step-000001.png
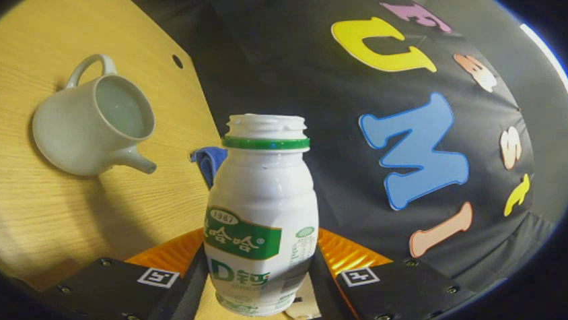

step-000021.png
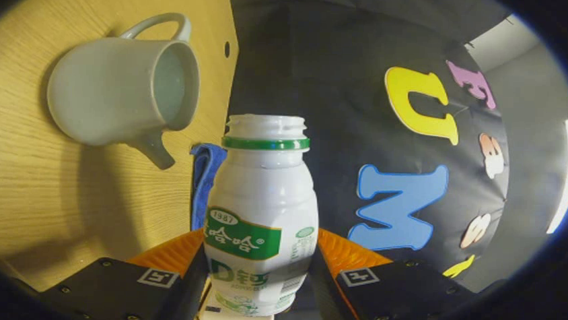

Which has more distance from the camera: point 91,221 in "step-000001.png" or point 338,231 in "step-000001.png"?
Point 338,231 in "step-000001.png"
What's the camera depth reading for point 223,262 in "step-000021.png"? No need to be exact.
91 mm
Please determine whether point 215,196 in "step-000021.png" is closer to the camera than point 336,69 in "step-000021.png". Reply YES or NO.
YES
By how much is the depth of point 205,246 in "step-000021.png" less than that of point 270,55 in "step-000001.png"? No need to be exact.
439 mm
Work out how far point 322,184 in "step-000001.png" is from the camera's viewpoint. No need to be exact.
540 mm
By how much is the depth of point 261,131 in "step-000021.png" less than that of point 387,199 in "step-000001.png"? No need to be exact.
447 mm
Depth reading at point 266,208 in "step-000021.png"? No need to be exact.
85 mm
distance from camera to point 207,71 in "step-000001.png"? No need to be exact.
537 mm
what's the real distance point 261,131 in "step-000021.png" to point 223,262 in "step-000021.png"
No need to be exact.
79 mm
